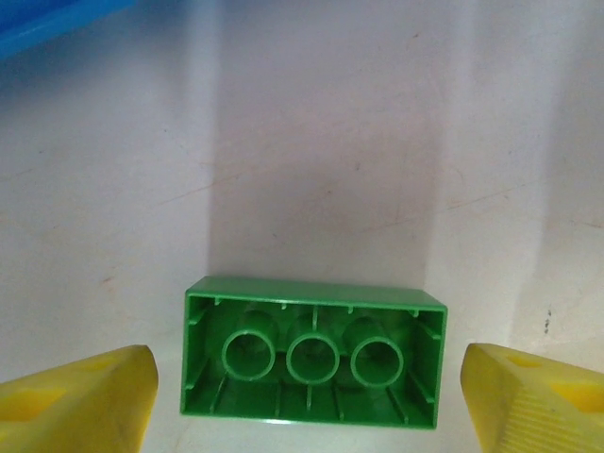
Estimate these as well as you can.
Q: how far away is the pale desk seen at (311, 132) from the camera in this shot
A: Approx. 10.9 centimeters
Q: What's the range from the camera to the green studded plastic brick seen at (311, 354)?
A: Approx. 10.1 centimeters
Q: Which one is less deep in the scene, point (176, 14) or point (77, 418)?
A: Point (77, 418)
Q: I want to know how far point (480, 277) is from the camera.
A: Approx. 11.2 centimeters
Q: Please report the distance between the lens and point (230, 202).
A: Approx. 11.0 centimeters
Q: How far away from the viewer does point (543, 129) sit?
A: Approx. 11.0 centimeters
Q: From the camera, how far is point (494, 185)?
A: Approx. 11.1 centimeters
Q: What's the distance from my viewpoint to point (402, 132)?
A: Approx. 10.9 centimeters
